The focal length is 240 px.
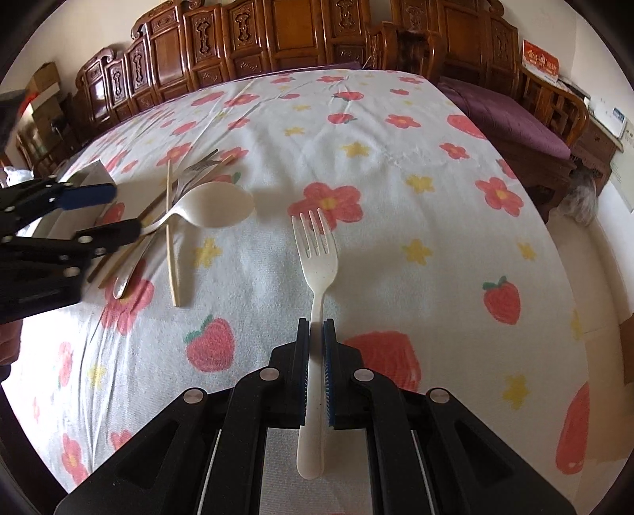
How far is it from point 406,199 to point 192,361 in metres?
0.192

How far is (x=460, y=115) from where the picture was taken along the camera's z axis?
27.6cm

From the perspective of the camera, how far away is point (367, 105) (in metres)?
0.290

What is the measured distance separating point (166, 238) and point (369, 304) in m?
0.174

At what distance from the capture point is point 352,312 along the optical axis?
0.448 ft

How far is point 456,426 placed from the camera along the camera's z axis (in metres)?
0.053

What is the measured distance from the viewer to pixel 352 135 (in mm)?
239

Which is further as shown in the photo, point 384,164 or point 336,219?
point 384,164

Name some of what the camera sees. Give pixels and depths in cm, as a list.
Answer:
- cream plastic fork (317, 254): 15.4 cm

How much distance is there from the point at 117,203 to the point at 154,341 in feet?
0.729

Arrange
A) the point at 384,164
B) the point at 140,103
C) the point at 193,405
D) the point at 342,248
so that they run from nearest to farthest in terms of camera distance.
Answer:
the point at 193,405 < the point at 342,248 < the point at 384,164 < the point at 140,103

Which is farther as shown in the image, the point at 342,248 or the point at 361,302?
the point at 342,248

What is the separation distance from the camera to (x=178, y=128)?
32.8 centimetres

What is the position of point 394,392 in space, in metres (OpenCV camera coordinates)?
(0.026, 0.041, 0.069)

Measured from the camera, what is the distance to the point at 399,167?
0.203 metres

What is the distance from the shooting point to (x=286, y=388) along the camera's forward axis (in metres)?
0.077

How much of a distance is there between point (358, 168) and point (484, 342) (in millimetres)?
173

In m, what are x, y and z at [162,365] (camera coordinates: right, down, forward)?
(-0.099, 0.064, 0.126)
